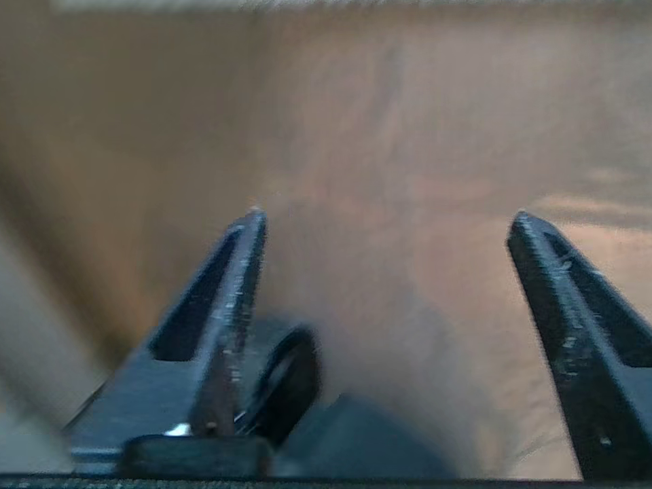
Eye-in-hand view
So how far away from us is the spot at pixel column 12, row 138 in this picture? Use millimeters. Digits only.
674
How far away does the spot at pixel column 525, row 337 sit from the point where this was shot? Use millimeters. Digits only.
370
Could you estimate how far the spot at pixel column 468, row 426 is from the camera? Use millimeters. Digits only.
489
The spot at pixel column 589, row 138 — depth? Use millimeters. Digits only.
253
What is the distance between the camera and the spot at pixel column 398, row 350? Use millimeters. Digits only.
481
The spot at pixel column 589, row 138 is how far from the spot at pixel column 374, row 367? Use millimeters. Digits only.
361
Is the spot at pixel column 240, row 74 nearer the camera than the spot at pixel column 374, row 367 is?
Yep
